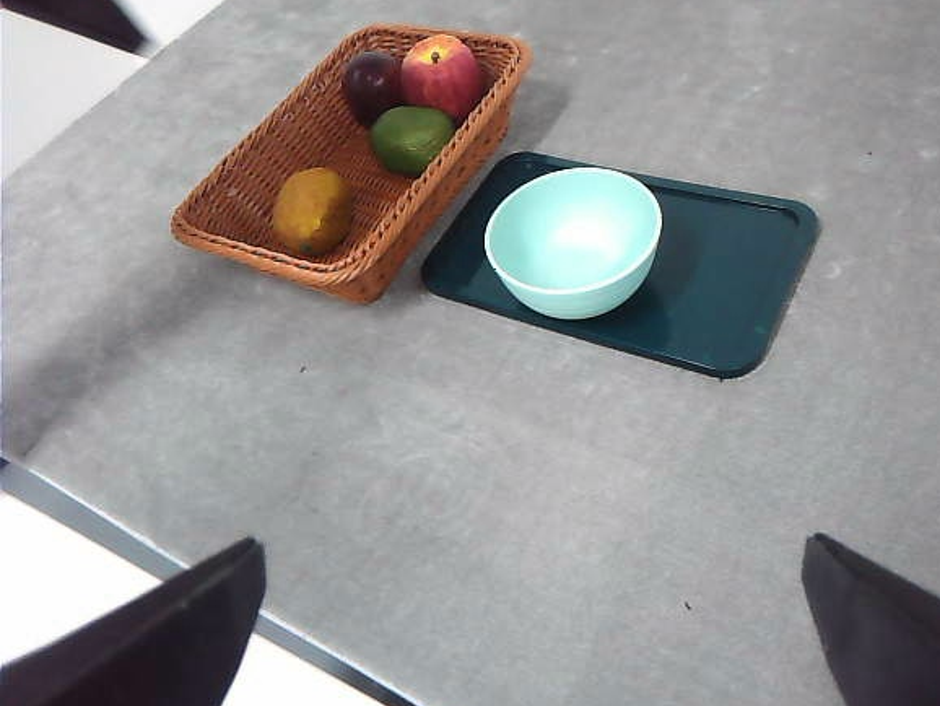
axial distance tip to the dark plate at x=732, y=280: 40.2 cm
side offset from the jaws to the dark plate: right by 13.9 cm
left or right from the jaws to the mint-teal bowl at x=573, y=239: right
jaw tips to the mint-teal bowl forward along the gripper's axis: 44.2 cm
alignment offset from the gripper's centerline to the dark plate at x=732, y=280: right by 13.9 cm / down by 4.7 cm
